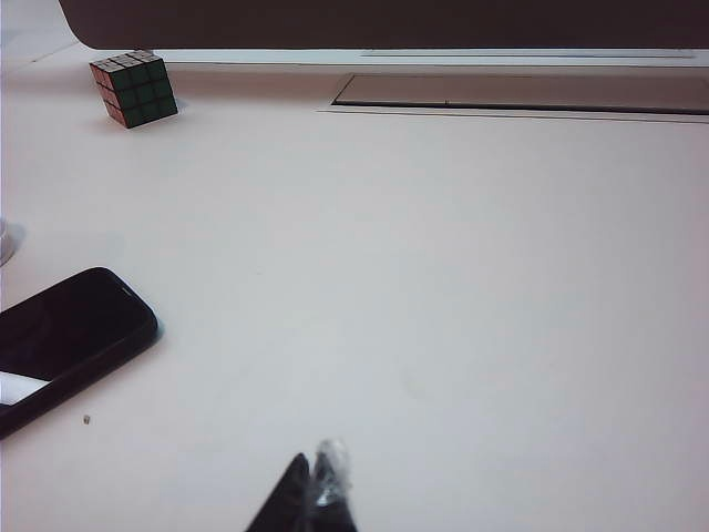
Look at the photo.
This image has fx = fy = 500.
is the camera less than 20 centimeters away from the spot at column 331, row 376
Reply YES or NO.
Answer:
NO.
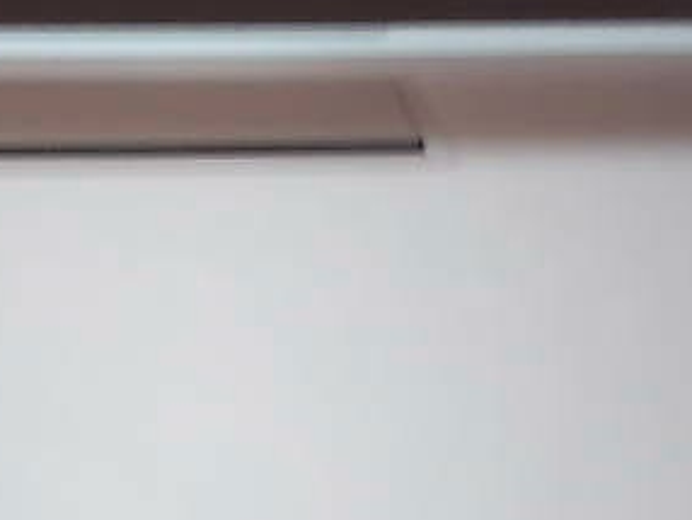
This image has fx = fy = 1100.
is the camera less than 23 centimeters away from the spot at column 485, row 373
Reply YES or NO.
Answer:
NO.
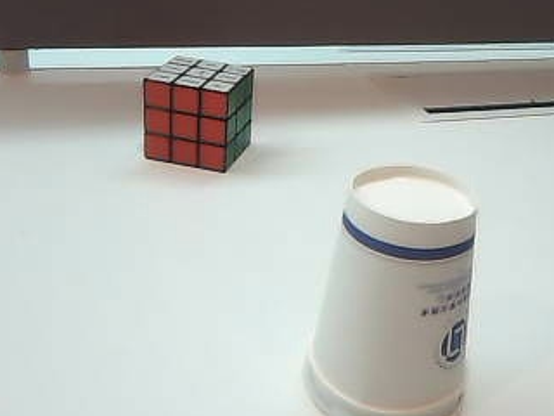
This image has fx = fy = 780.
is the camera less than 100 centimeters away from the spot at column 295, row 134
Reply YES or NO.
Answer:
YES.
